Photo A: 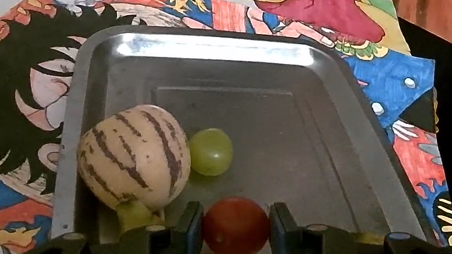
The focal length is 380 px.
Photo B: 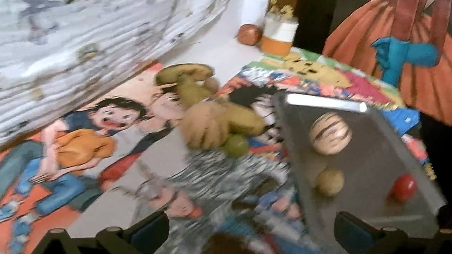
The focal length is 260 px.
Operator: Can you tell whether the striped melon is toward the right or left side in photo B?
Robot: right
